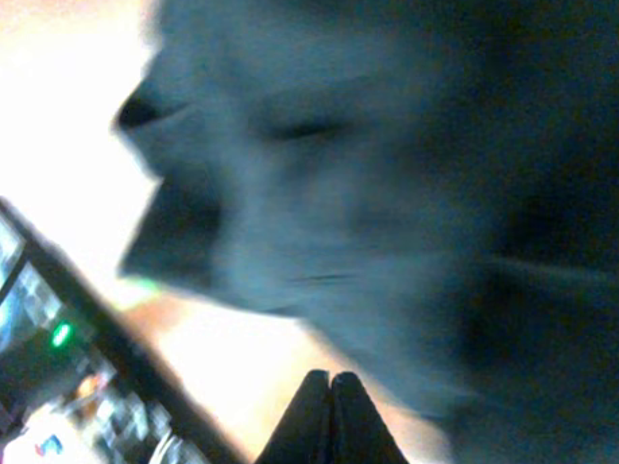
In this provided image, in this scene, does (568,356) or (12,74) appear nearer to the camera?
(568,356)

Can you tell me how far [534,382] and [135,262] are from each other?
0.420ft

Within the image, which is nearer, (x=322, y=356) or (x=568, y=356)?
(x=568, y=356)

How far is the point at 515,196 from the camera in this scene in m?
0.09

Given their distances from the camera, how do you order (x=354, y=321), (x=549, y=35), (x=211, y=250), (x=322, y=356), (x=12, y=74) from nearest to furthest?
1. (x=549, y=35)
2. (x=354, y=321)
3. (x=211, y=250)
4. (x=322, y=356)
5. (x=12, y=74)

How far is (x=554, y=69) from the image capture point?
7.8 centimetres

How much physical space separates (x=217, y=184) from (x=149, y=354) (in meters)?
0.27

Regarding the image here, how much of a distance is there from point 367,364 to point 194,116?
0.10 meters

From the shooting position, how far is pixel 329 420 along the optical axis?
76 millimetres

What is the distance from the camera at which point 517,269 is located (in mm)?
94

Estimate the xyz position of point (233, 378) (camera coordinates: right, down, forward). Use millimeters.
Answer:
(-45, 87, 263)

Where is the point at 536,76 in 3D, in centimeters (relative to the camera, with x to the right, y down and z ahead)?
(4.2, -2.9, 7.9)

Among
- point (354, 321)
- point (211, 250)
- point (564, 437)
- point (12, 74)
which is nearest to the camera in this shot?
point (564, 437)

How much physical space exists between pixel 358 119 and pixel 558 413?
3.18 inches

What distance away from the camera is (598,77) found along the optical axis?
7.6 centimetres

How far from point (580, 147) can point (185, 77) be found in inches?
4.61

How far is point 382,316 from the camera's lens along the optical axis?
0.12 metres

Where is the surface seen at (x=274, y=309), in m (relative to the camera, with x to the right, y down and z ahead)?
(-0.011, 0.026, 0.146)

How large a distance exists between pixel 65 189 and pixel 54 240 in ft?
0.39

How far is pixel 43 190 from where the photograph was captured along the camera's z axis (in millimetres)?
367

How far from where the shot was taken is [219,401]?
0.30 meters

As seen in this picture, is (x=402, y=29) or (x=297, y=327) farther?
(x=297, y=327)

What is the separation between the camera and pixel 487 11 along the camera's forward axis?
0.08 meters
